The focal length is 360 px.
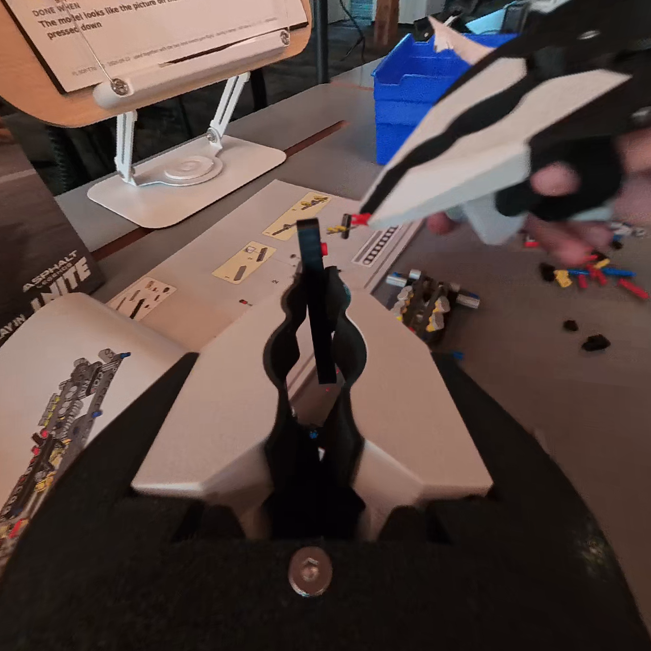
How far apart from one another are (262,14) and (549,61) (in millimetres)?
331

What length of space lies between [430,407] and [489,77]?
165 mm

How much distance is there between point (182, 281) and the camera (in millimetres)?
319

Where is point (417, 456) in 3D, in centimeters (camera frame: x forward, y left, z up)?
(7.0, -1.8, -2.6)

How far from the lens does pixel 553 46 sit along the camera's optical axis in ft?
0.514

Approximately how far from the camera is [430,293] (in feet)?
0.895

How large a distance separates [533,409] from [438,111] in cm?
18.2

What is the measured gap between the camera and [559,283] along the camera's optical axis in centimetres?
30.2

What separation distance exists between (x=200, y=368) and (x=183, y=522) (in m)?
0.039

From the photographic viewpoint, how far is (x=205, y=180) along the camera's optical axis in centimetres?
44.4

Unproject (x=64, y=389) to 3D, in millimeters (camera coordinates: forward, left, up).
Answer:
(224, 166, -41)

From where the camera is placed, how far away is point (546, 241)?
21.5 cm

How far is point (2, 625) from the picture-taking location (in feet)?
0.154

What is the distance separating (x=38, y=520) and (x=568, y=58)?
22.7 centimetres

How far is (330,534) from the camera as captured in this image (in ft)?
0.579

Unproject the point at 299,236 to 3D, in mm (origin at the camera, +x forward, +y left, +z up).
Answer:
(129, 10, 32)

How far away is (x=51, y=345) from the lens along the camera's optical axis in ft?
0.794

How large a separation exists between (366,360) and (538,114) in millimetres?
122
